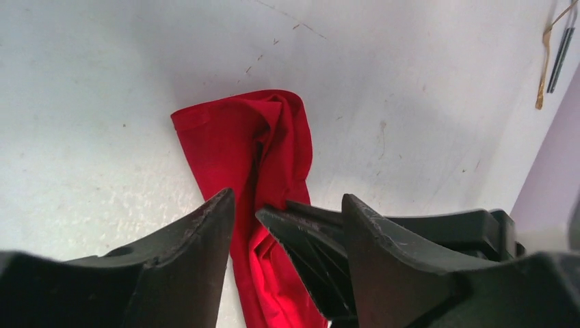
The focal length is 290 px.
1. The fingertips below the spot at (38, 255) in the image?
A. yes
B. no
B.
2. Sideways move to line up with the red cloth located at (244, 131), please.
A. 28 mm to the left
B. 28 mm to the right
A.
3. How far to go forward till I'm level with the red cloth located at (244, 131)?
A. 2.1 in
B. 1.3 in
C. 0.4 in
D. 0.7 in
A.
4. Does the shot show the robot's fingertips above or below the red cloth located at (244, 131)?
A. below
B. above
A.
